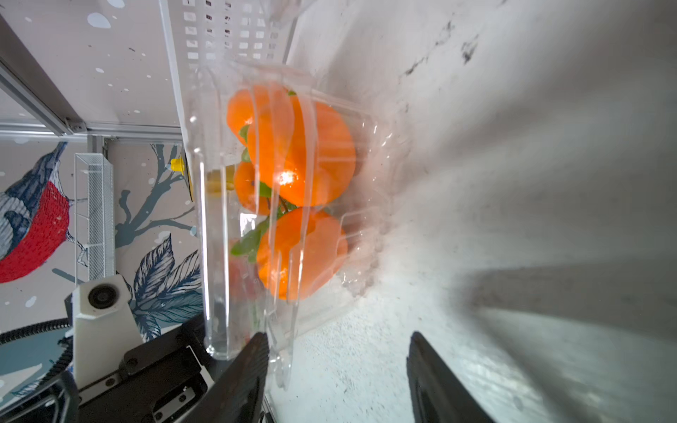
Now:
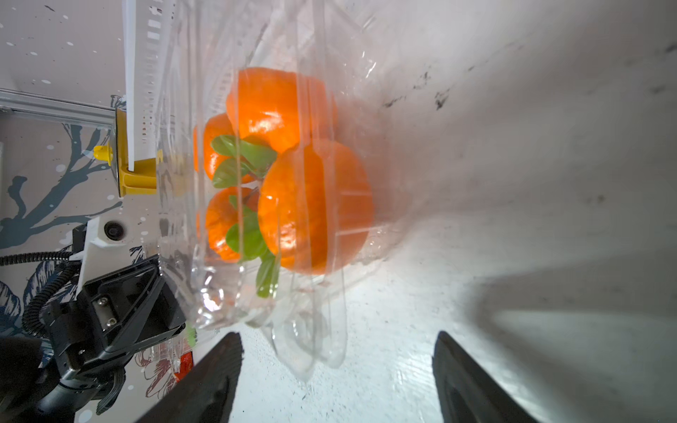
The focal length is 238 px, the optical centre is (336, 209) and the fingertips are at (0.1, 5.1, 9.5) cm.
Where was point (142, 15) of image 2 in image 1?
[180, 44]
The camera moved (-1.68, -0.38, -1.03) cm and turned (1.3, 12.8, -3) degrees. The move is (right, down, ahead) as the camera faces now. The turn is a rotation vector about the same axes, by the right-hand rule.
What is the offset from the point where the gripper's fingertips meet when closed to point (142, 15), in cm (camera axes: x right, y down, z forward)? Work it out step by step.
In image 1: (180, 44)
Lens distortion: small
Corrected for the turn = (180, 44) rotated by (-1.3, -12.8, 3) degrees = (105, 10)
Shift in x = 105 - 142 = -37 px
Pixels from centre = 105 - 336 = -231 px
Depth = (focal length * move right - pixels from centre * move ahead) / shift = (238 * (-1.68) - (-231) * (-1.03)) / (-37) = (-399.84 - 237.93) / (-37) = -637.77 / (-37) = 17.2 cm
Right of the camera ~ -14.1 cm
Down from the camera ~ -13.1 cm
From the fingertips = (right, down, depth) - fingertips = (-14.1, -13.1, 17.2) - (0.1, 5.1, 9.5) = (-14.2, -18.2, 7.7) cm
Would the fingertips close on that exact spot? no
